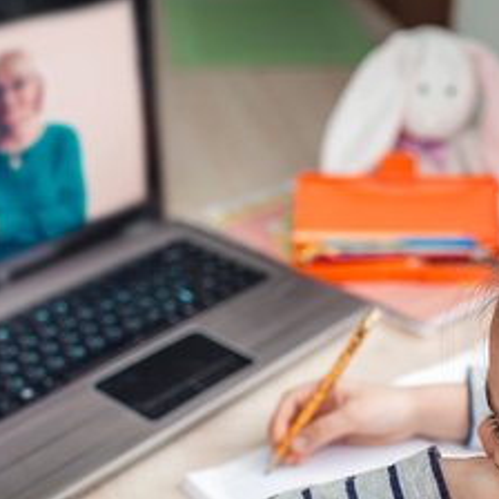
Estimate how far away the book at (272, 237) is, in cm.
98.3
